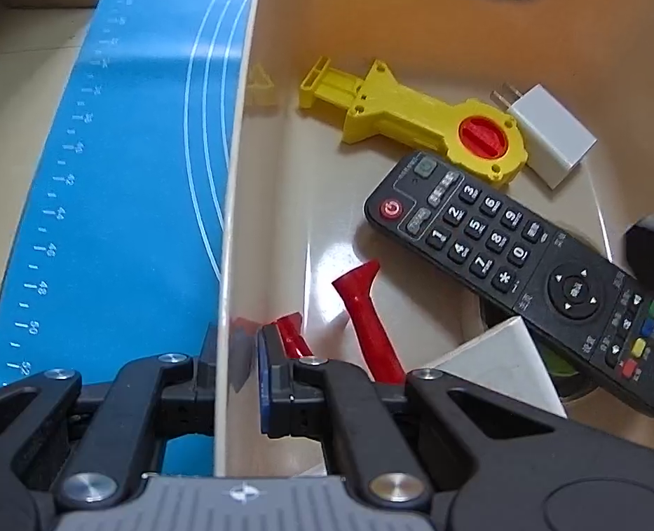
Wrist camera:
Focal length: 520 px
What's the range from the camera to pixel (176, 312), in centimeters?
It's roughly 22.4 centimeters from the lens.
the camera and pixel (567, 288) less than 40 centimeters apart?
Yes.
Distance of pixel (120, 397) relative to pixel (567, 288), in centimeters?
Around 18.3 centimeters.
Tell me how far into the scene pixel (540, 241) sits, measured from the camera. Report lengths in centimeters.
Estimated at 21.7 centimeters.
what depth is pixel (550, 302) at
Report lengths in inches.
Roughly 8.0 inches from the viewpoint.
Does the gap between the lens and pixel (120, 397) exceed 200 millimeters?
No.
